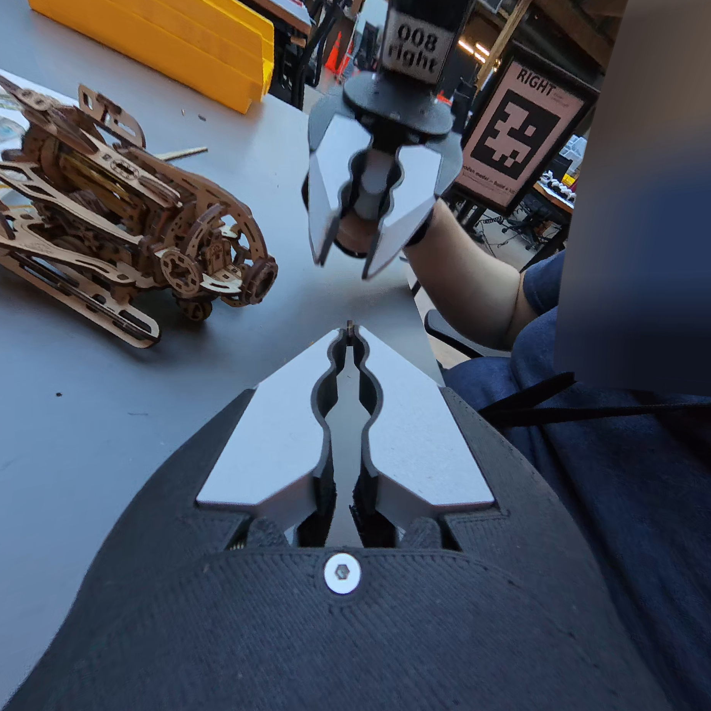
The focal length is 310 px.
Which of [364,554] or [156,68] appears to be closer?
[364,554]

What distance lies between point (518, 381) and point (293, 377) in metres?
0.242

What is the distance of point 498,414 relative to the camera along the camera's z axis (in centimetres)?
24.4

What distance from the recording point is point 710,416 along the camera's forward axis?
164mm

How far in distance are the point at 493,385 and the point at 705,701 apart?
19.6 centimetres

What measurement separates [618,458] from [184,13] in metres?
0.660

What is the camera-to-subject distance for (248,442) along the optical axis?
77 millimetres

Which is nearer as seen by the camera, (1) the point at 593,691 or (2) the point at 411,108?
(1) the point at 593,691

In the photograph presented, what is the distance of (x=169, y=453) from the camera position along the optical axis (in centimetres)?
14.5

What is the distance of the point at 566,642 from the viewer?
0.140ft

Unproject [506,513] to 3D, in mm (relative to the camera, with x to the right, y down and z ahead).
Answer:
(31, 32, 62)

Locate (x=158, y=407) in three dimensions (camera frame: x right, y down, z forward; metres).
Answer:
(-0.100, 0.027, 0.156)

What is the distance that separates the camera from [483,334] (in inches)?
15.64

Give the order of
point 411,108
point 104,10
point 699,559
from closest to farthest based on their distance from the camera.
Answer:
point 699,559
point 411,108
point 104,10

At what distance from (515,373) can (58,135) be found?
13.23 inches

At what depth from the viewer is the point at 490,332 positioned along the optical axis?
39.1 cm

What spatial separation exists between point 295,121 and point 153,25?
0.782ft

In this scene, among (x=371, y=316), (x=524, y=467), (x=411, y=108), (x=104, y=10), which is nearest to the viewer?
(x=524, y=467)

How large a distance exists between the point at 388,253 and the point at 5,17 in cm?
55.8

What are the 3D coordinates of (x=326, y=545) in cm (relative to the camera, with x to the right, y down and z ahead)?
(-1.4, 9.3, 15.0)

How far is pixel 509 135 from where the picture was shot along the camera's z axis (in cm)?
81.1

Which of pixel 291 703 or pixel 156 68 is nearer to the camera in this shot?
pixel 291 703

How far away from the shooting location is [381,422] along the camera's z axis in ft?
0.273
